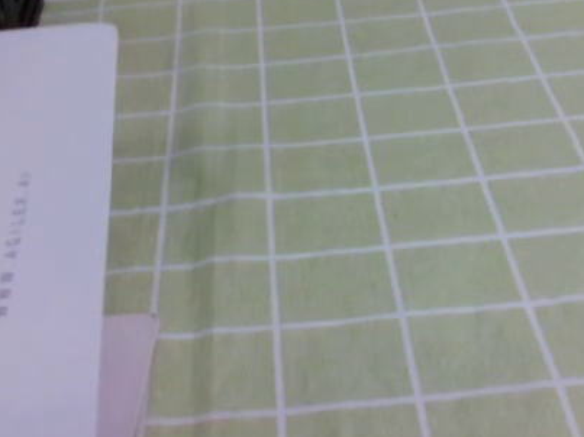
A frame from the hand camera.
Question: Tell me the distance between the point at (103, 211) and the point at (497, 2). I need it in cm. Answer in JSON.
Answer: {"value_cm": 30.4}

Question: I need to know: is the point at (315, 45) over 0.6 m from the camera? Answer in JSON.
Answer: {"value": false}

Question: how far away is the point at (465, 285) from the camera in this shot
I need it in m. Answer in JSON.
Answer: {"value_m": 0.303}

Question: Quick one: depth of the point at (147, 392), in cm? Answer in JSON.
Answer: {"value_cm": 27.9}

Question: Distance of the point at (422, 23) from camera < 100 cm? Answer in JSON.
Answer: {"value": true}

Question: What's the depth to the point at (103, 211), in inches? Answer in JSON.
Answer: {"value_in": 7.8}

